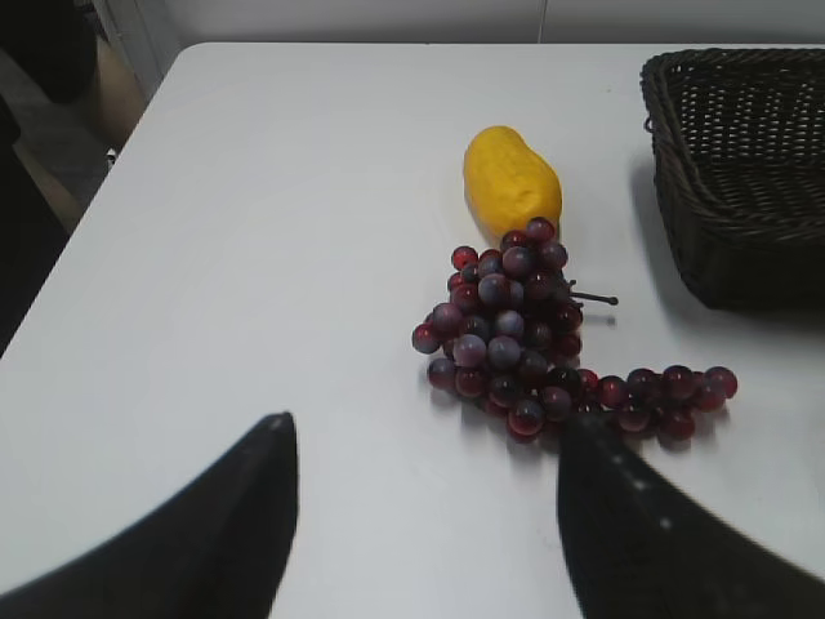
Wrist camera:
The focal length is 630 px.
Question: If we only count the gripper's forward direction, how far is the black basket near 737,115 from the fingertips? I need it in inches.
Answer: 15.1in ahead.

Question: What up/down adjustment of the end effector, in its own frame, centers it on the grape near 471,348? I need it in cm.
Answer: Move the gripper 7.1cm down.

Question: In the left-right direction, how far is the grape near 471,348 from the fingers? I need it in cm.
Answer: Something like 2.6cm right.

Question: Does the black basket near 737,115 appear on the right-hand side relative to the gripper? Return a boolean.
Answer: True

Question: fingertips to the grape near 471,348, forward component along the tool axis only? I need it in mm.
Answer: 195mm in the pointing direction.

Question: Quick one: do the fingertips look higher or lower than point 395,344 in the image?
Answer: The fingertips are lower in the image.

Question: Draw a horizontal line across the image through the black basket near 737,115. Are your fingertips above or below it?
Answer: In the image, the fingertips are below the black basket near 737,115.

